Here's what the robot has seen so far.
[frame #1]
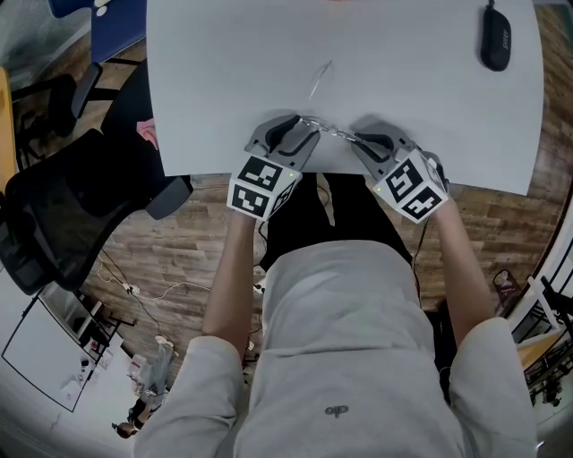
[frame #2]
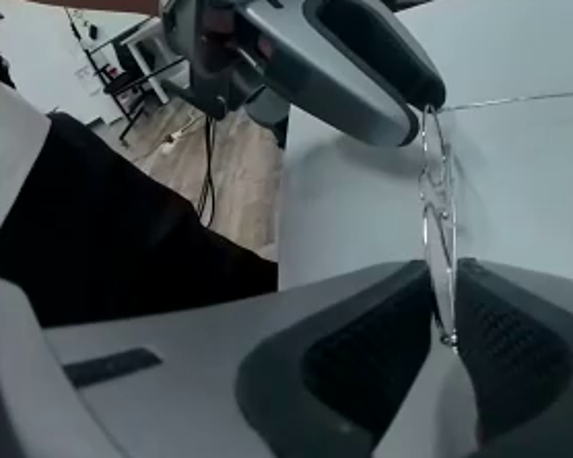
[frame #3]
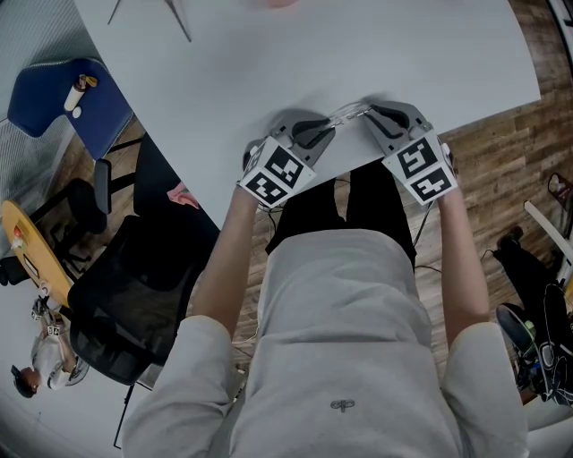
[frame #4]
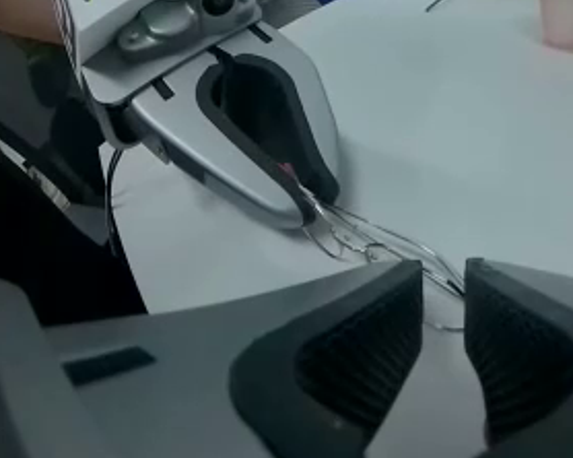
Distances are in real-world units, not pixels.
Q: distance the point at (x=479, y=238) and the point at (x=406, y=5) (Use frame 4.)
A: Going straight from the point at (x=479, y=238) to the point at (x=406, y=5) covers 40.1 centimeters.
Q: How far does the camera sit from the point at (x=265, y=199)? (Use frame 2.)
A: The distance from the camera to the point at (x=265, y=199) is 166.1 centimeters.
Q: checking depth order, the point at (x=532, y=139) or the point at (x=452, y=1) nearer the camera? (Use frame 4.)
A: In the comparison between the point at (x=532, y=139) and the point at (x=452, y=1), the closer to the camera is the point at (x=532, y=139).
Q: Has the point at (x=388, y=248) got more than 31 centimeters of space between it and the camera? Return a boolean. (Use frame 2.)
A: false
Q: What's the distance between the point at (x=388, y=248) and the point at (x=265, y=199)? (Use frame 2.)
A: Measured in 3D, the distance from the point at (x=388, y=248) to the point at (x=265, y=199) is 151.3 centimeters.
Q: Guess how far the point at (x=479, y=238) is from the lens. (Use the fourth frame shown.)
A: The point at (x=479, y=238) is at a depth of 15.0 centimeters.
